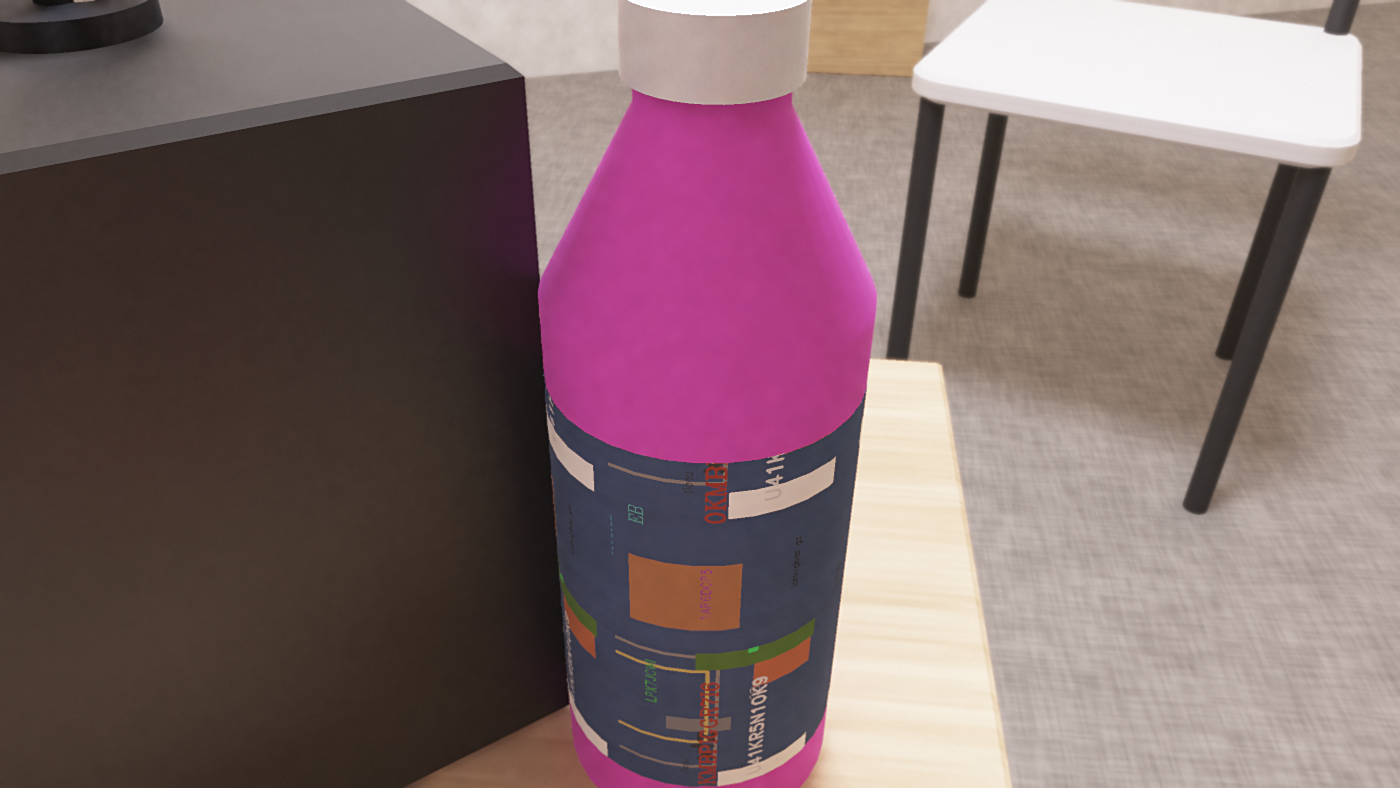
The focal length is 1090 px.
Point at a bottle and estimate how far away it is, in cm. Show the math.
Position in the image: (705, 409)
Endpoints: (545, 394), (865, 394)
Apparent span = 865 - 545 = 320 px
Physical span: about 5.6 cm
Distance from the camera = focal length * physical span / apparent span = 1090 * 5.6 / 320 = 19.1 cm
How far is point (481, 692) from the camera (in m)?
0.243
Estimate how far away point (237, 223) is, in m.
0.162
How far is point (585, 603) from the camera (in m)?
0.214
